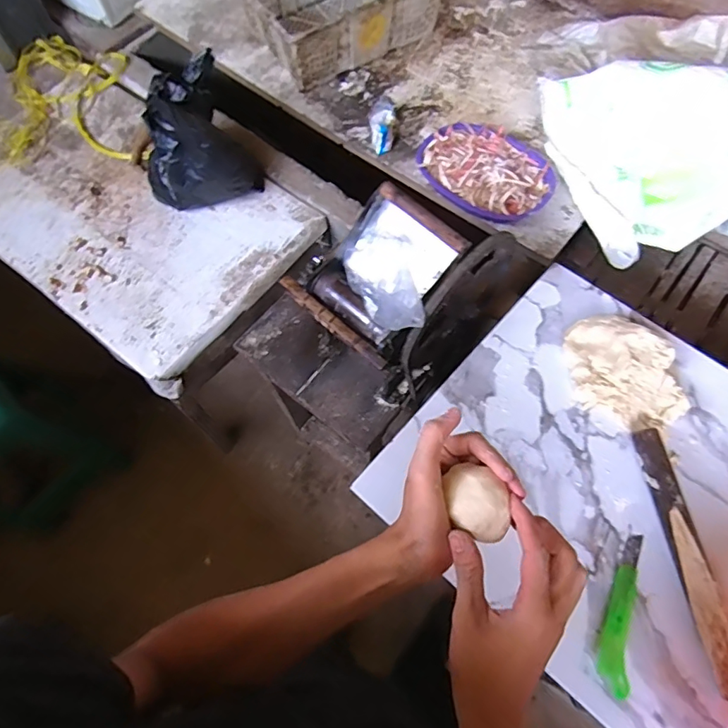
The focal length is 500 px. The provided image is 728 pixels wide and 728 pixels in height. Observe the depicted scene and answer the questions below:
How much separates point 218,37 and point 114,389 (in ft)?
3.724

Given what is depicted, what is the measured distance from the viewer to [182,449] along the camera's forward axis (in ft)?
4.727

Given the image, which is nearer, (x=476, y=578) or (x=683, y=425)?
(x=476, y=578)

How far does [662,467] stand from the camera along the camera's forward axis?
0.644 metres

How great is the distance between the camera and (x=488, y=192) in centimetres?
105.7

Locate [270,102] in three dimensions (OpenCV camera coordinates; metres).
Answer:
(-0.251, -0.700, 1.339)

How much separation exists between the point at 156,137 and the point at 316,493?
101.0 cm

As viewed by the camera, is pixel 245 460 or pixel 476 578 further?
pixel 245 460

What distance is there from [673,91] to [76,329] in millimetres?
1688

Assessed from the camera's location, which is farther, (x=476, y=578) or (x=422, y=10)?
(x=422, y=10)

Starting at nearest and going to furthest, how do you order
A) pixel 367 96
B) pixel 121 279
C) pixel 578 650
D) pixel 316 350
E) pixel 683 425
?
1. pixel 578 650
2. pixel 683 425
3. pixel 316 350
4. pixel 121 279
5. pixel 367 96

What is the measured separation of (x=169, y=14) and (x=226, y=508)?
4.674ft

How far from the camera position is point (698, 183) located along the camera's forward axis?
1012mm

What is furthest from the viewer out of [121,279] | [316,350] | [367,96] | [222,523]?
[222,523]

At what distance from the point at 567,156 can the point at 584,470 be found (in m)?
0.739

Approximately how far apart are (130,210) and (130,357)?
0.398 meters

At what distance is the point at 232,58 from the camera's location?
1368 millimetres

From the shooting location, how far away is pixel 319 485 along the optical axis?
150.3cm

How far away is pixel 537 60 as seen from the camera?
1310mm

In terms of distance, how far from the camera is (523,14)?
141.4 cm

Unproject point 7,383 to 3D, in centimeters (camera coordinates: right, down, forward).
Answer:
(-105.9, 5.8, 148.4)

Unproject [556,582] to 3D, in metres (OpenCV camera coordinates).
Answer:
(0.137, 0.155, 0.356)

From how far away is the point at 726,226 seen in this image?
102.5 cm
